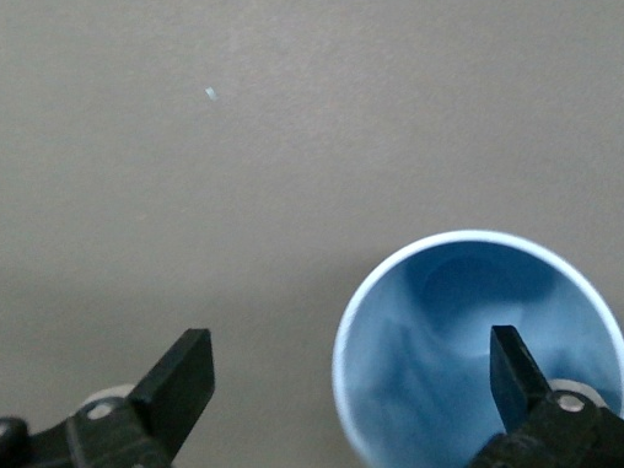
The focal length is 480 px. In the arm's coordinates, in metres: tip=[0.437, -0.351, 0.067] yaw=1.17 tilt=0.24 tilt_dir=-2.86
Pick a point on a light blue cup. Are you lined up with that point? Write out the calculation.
Light blue cup: pixel (417, 407)
Spot straight below the gripper: (353, 358)
Offset right in the picture ≈ 0.019 m
Offset up in the picture ≈ -0.022 m
Picture right, in the arm's axes = (cos(yaw), sin(yaw)) = (cos(1.17), sin(1.17)) = (0.390, 0.921)
Picture up, in the arm's axes = (-sin(yaw), cos(yaw)) = (-0.921, 0.390)
Move = offset right × picture right + offset up × picture up = 0.019 × (0.390, 0.921) + (-0.022) × (-0.921, 0.390) = (0.028, 0.009) m
Goal = tip + move = (0.437, -0.351) + (0.028, 0.009) = (0.465, -0.342) m
Length of the move = √(0.028² + 0.009²) = 0.029 m
Lined up (within 0.02 m)? 0.029 ≥ 0.02, so no
